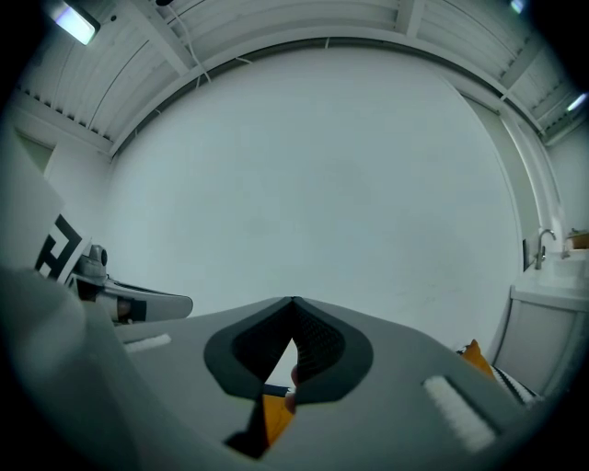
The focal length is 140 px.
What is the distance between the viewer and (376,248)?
0.399 metres

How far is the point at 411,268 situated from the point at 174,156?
1320 mm

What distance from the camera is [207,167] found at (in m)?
0.573

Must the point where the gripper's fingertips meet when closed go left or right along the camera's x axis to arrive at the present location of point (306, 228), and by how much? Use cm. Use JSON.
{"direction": "right", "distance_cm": 4.8}

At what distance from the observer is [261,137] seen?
53.5 centimetres

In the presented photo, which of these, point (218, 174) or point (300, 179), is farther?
point (218, 174)

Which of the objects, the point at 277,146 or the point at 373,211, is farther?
the point at 277,146

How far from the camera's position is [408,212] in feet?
1.286

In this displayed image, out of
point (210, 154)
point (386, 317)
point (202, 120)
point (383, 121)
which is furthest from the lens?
point (202, 120)

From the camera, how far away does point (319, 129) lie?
490 mm

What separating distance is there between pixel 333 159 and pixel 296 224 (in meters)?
0.270

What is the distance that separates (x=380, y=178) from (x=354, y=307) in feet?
1.434

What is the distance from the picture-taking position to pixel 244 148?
21.42 inches

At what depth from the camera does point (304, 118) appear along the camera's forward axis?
0.512 m

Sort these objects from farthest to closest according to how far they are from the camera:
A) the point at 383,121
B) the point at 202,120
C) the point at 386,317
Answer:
the point at 202,120 > the point at 383,121 > the point at 386,317

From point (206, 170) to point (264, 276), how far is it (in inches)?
21.88

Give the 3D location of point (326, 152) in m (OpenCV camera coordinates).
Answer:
(0.119, -0.294, 0.471)

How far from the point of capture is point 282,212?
0.470 m

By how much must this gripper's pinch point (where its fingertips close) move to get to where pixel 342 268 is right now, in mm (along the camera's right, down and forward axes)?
(157, 61, 304)

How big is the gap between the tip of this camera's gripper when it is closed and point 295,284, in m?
0.344

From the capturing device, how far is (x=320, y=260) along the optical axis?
426 millimetres

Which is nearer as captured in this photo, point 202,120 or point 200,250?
point 200,250

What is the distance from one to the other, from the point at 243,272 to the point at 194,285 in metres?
0.264

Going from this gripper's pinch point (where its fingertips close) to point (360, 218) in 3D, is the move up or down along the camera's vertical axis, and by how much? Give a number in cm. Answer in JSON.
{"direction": "up", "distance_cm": 9.4}

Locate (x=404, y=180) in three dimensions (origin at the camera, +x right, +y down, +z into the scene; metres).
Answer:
(0.393, -0.180, 0.406)

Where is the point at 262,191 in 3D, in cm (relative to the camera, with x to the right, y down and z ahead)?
(-11.5, -14.5, 49.5)

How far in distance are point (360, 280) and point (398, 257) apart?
0.145m
